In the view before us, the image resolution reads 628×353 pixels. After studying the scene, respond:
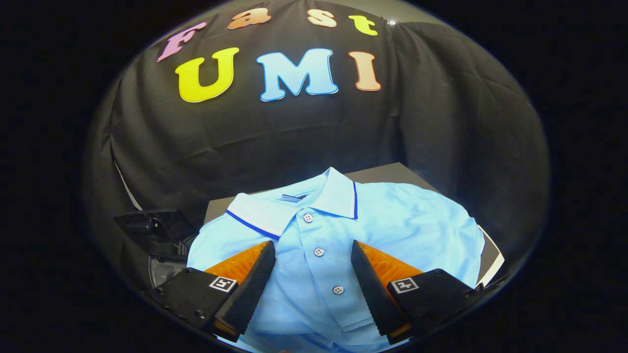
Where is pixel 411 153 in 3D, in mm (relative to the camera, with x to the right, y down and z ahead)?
(535, -191, 783)

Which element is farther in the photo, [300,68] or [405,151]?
[405,151]

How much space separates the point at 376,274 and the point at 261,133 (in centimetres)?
72.2

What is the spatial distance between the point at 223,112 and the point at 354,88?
636 millimetres

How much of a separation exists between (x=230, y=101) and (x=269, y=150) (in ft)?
1.08

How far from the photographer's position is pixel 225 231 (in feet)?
0.50

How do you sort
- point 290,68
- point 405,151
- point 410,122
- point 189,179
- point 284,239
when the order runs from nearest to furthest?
1. point 284,239
2. point 290,68
3. point 189,179
4. point 410,122
5. point 405,151

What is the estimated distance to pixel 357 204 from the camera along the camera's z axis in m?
0.18

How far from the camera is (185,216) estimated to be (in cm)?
66.5

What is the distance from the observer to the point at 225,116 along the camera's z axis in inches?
22.12

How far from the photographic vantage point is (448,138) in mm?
557

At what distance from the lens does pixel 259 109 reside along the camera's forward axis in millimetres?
599

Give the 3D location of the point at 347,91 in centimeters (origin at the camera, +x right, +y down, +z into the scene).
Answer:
(14.7, -51.5, 66.1)

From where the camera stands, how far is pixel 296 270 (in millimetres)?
119

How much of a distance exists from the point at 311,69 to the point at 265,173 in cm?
62.8

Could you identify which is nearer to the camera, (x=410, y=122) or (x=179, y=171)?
(x=179, y=171)

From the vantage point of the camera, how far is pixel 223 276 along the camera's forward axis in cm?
7.2

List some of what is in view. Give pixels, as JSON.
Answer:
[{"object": "washing machine", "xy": [159, 245]}, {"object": "dark table", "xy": [387, 173]}, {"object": "light blue polo shirt", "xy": [392, 220]}]
